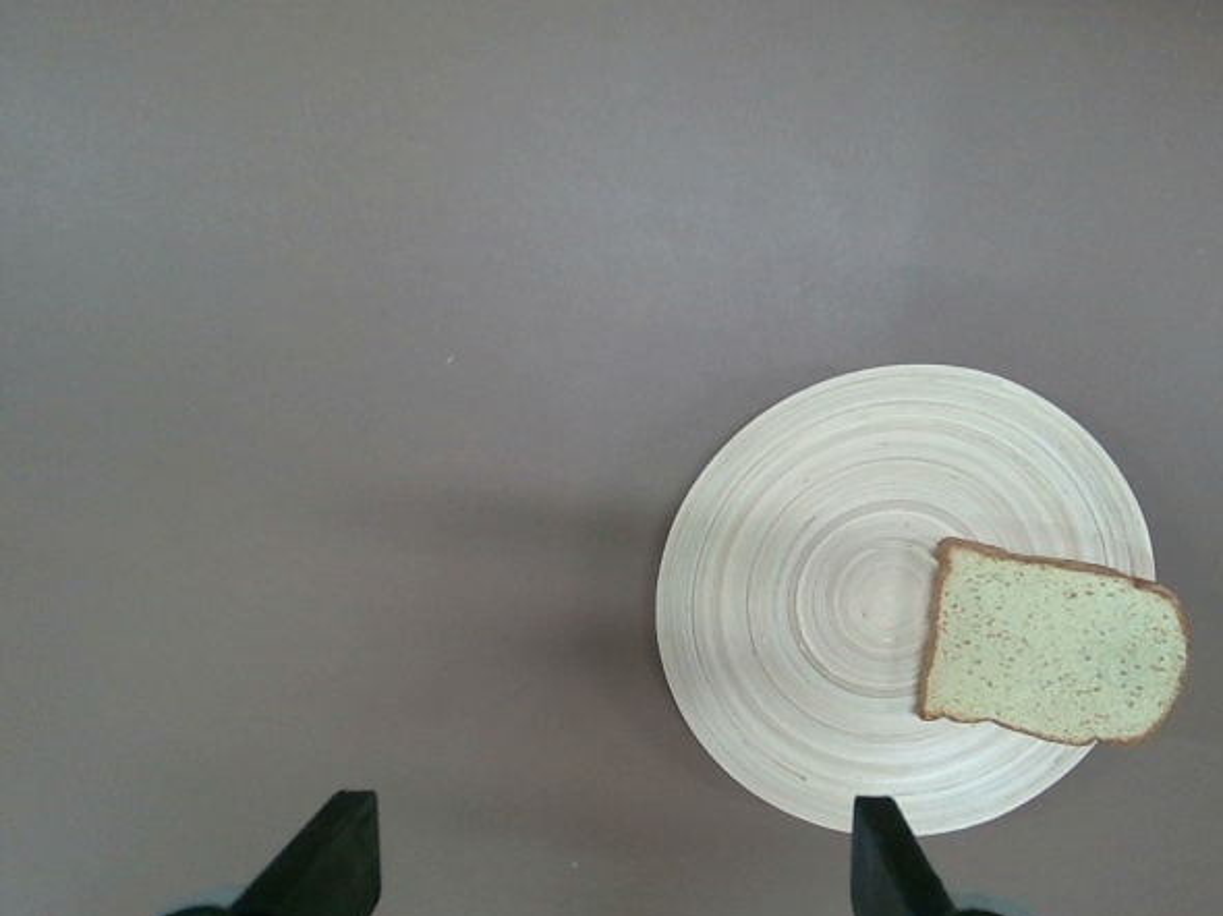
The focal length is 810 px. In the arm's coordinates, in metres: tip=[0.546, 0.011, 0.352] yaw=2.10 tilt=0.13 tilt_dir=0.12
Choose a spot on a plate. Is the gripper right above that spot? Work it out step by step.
Plate: at (830, 602)
Going straight down, the gripper lands at: (684, 484)
Error right in the image ≈ 0.093 m
Error up in the image ≈ -0.074 m
Image right, in the arm's axes = (cos(yaw), sin(yaw)) = (cos(2.10), sin(2.10)) = (-0.505, 0.863)
Image up, in the arm's axes = (-sin(yaw), cos(yaw)) = (-0.863, -0.505)
Move = error right · image right + error up · image up = 0.093 · (-0.505, 0.863) + (-0.074) · (-0.863, -0.505) = (0.017, 0.118) m
Target = tip + move = (0.546, 0.011) + (0.017, 0.118) = (0.563, 0.129) m
Length of the move = √(0.017² + 0.118²) = 0.119 m
Lined up (within 0.02 m)? 0.119 ≥ 0.02, so no
